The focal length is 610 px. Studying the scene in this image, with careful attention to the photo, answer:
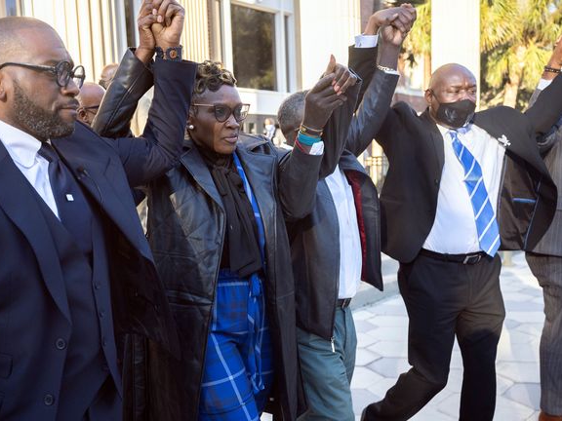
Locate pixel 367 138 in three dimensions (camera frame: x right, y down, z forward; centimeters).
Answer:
(44, -37, 316)

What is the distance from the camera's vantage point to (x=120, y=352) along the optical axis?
240 centimetres

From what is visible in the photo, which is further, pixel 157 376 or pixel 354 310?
pixel 354 310

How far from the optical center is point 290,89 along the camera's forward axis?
56.1 ft

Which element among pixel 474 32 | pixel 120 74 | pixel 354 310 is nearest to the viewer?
pixel 120 74

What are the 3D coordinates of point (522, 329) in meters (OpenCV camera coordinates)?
(2.34, 1.16, 6.03)

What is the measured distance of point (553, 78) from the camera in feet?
12.2

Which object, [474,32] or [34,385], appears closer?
[34,385]

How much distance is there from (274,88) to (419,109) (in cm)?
901

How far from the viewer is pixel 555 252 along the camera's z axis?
375 cm

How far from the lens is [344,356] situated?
2.97 meters

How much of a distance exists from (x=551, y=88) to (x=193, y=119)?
2217 mm

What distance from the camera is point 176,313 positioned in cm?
237

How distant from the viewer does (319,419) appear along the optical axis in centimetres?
281

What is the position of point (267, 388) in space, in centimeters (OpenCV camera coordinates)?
(-6, 76, 260)

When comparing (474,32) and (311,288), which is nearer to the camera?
(311,288)

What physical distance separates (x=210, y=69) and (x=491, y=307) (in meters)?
1.98

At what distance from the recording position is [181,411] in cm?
236

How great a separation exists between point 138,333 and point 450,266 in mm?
1843

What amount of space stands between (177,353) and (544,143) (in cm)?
276

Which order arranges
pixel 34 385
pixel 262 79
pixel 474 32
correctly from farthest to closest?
pixel 262 79 → pixel 474 32 → pixel 34 385

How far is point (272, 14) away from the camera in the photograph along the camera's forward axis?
16365mm

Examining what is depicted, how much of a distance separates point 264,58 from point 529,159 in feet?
44.5
